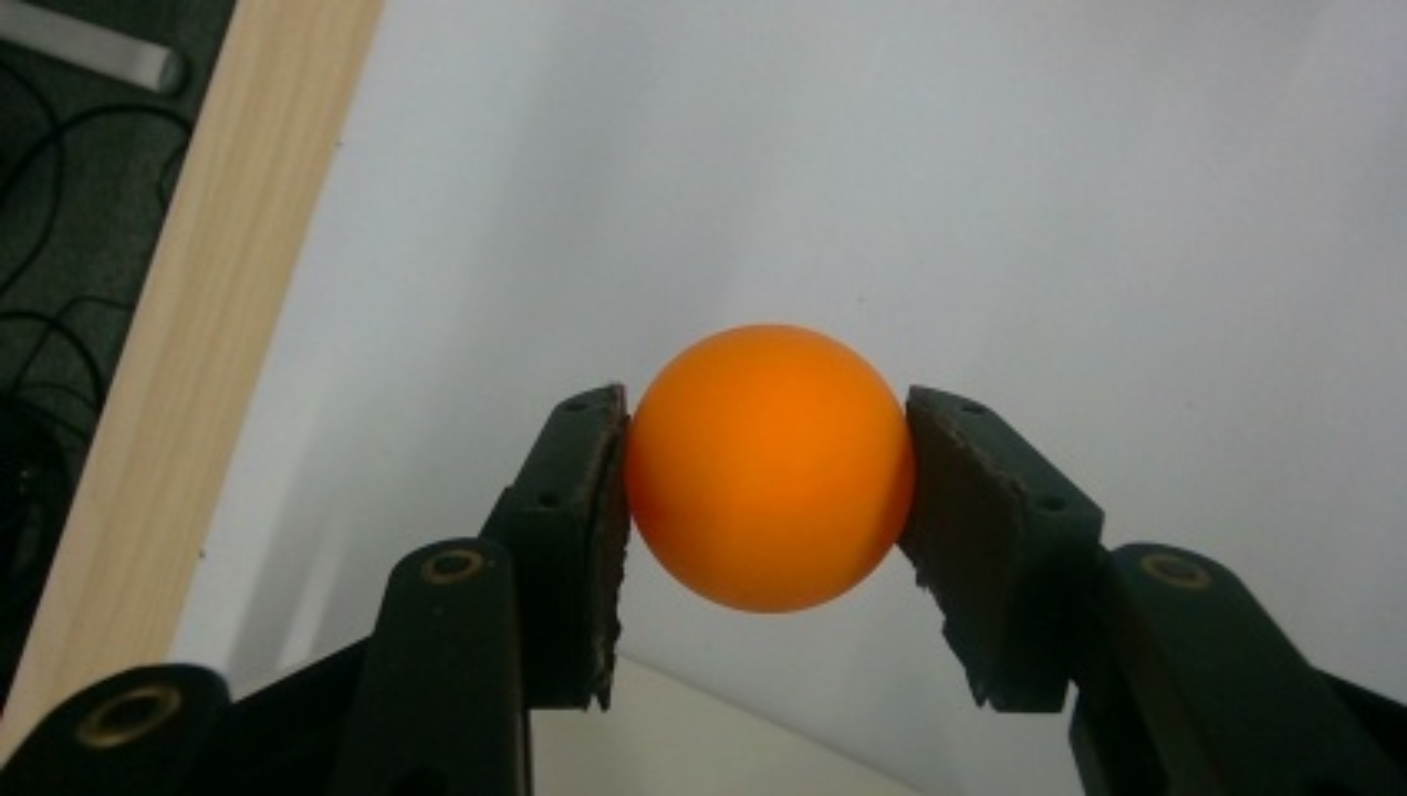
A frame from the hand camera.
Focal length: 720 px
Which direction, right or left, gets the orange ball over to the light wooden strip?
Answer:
left
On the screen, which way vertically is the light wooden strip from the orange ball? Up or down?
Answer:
up
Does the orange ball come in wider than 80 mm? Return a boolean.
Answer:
false
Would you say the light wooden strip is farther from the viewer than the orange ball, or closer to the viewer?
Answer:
farther
